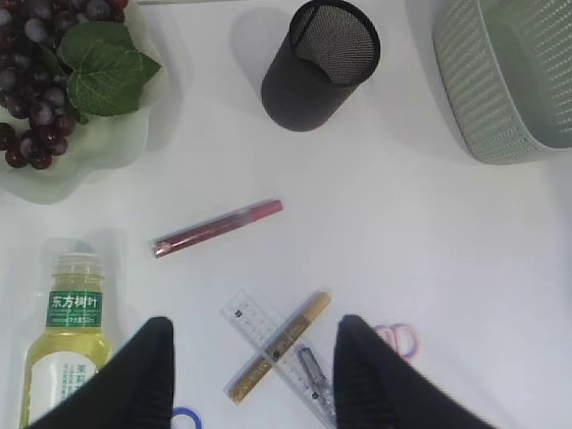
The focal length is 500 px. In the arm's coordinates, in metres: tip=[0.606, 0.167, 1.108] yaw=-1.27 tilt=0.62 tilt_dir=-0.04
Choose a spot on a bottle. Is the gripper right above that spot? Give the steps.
Bottle: at (67, 347)
Going straight down, the gripper lands at: (159, 333)
Gap right in the picture ~ -0.070 m
Gap up in the picture ~ -0.010 m
Picture right, in the arm's axes = (cos(yaw), sin(yaw)) = (cos(-1.27), sin(-1.27)) = (0.296, -0.955)
Picture up, in the arm's axes = (-sin(yaw), cos(yaw)) = (0.955, 0.296)
Move = gap right * picture right + gap up * picture up = -0.070 * (0.296, -0.955) + (-0.010) * (0.955, 0.296) = (-0.030, 0.064) m
Target = tip + move = (0.606, 0.167) + (-0.030, 0.064) = (0.576, 0.231) m
Distance to move = sqrt((-0.030)**2 + 0.064**2) = 0.071 m
Lined up (within 0.02 m)? 0.071 >= 0.02, so no
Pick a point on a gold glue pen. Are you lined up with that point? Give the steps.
Gold glue pen: at (312, 310)
Going straight down, the gripper lands at: (159, 333)
Gap right in the picture ~ 0.141 m
Gap up in the picture ~ 0.022 m
Picture right, in the arm's axes = (cos(yaw), sin(yaw)) = (cos(-1.27), sin(-1.27)) = (0.296, -0.955)
Picture up, in the arm's axes = (-sin(yaw), cos(yaw)) = (0.955, 0.296)
Move = gap right * picture right + gap up * picture up = 0.141 * (0.296, -0.955) + 0.022 * (0.955, 0.296) = (0.063, -0.128) m
Target = tip + move = (0.606, 0.167) + (0.063, -0.128) = (0.669, 0.039) m
Distance to move = sqrt(0.063**2 + (-0.128)**2) = 0.143 m
Lined up (within 0.02 m)? 0.143 >= 0.02, so no
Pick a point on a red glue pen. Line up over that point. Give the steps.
Red glue pen: at (216, 225)
Going straight down, the gripper lands at: (159, 333)
Gap right in the picture ~ 0.047 m
Gap up in the picture ~ 0.098 m
Picture right, in the arm's axes = (cos(yaw), sin(yaw)) = (cos(-1.27), sin(-1.27)) = (0.296, -0.955)
Picture up, in the arm's axes = (-sin(yaw), cos(yaw)) = (0.955, 0.296)
Move = gap right * picture right + gap up * picture up = 0.047 * (0.296, -0.955) + 0.098 * (0.955, 0.296) = (0.108, -0.016) m
Target = tip + move = (0.606, 0.167) + (0.108, -0.016) = (0.714, 0.151) m
Distance to move = sqrt(0.108**2 + (-0.016)**2) = 0.109 m
Lined up to begin with (within 0.02 m)? 0.109 >= 0.02, so no
